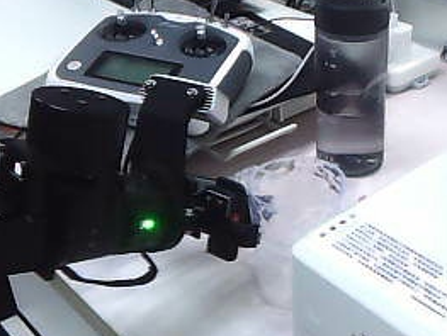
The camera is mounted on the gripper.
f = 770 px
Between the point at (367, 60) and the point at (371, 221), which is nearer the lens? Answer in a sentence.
That would be the point at (371, 221).
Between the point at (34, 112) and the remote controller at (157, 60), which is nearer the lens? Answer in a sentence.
That would be the point at (34, 112).
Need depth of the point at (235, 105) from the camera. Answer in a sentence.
I'd estimate 76.7 cm.
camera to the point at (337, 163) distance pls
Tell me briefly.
Somewhere near 77.5 cm.
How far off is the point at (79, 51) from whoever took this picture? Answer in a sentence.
It's roughly 78.0 cm from the lens.
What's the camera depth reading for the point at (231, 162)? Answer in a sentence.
The point at (231, 162) sits about 81.2 cm away.
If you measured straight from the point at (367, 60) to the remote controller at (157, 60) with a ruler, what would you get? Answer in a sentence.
I'd say 20.3 cm.
